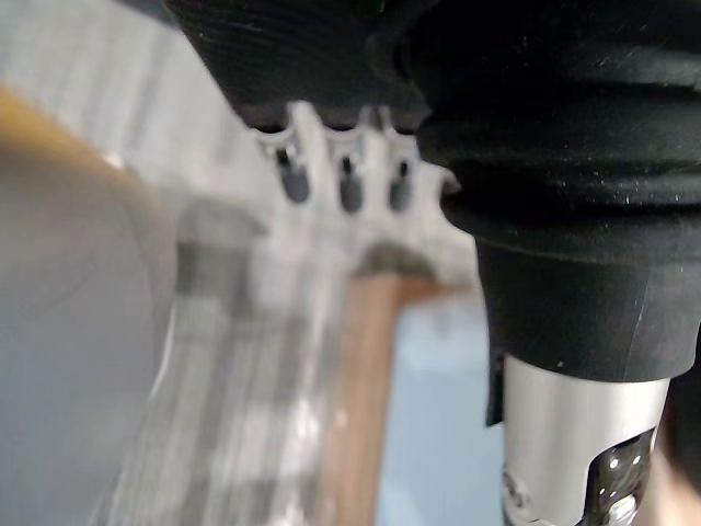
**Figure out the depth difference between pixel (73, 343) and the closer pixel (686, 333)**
about 7.9 cm

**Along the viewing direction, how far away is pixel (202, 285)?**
about 51.1 cm

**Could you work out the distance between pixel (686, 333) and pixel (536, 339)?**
about 2.4 cm

